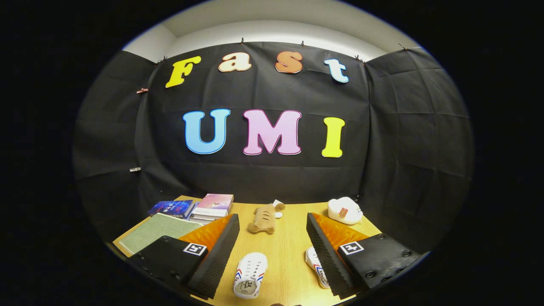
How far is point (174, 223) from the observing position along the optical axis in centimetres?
31.9

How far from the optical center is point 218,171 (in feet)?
2.754

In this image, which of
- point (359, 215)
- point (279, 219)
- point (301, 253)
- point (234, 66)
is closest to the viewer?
point (301, 253)

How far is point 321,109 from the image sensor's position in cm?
83.5

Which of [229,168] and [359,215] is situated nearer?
[359,215]

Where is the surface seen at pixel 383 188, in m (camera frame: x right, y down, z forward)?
(0.773, 0.247, 0.762)

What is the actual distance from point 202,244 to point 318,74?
43.88 inches

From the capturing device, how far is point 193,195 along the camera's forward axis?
90.7cm

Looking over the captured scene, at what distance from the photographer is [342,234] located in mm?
86

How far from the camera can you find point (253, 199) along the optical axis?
0.873m

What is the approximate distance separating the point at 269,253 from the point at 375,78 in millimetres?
1475

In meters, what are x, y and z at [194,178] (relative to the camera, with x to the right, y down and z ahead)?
(-0.566, 0.157, 0.849)

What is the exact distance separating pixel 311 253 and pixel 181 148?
98.2cm

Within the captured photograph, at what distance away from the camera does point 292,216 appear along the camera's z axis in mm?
655

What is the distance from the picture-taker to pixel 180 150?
797 millimetres

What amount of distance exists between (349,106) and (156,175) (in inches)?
64.01

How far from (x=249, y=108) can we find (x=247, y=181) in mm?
517

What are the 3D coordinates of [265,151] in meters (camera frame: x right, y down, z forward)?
(-0.059, -0.052, 0.836)

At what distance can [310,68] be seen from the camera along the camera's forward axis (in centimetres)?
78.2

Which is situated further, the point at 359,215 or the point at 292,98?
the point at 292,98

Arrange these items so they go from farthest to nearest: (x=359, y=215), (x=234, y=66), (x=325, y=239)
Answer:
(x=234, y=66) → (x=359, y=215) → (x=325, y=239)

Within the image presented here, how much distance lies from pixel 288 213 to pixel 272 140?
0.493 meters

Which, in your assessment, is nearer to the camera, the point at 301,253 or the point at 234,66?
the point at 301,253
